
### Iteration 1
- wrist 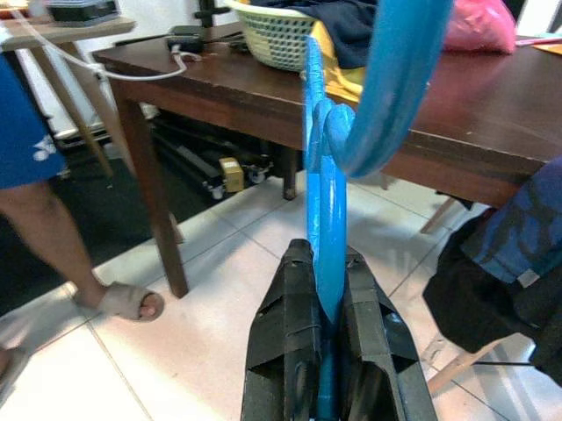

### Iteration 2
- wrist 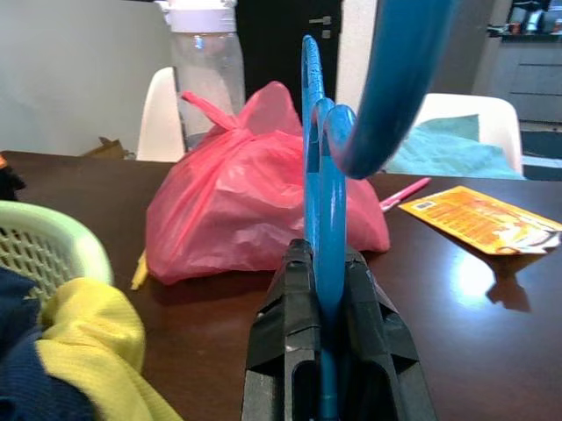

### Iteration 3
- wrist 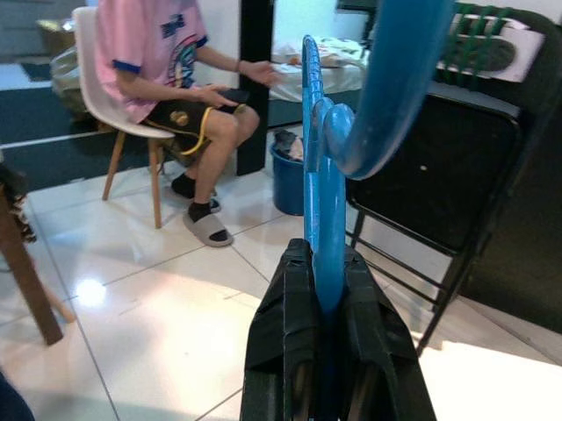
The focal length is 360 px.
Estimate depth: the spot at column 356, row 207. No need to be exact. 102 cm.
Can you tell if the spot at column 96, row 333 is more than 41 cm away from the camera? Yes.
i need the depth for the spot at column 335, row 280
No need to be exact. 7 cm.
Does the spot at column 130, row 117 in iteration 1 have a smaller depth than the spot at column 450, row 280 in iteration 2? No.
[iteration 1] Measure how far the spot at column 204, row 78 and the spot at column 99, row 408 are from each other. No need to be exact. 72 cm.
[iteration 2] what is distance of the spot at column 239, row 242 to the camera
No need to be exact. 27 cm.
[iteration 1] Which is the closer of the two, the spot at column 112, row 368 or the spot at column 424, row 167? The spot at column 424, row 167.
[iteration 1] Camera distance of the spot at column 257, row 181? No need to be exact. 138 cm.
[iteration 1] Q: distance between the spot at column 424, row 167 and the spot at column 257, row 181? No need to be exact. 101 cm.
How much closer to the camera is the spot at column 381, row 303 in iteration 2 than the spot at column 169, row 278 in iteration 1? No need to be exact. 89 cm.
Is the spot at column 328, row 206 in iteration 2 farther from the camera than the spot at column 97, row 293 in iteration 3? No.
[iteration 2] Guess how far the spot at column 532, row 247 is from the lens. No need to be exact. 32 cm.
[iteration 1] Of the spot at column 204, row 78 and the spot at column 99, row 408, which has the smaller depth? The spot at column 204, row 78.
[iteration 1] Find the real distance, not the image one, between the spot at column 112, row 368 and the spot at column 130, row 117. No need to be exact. 58 cm.
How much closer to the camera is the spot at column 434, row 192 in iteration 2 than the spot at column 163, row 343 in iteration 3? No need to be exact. 47 cm.
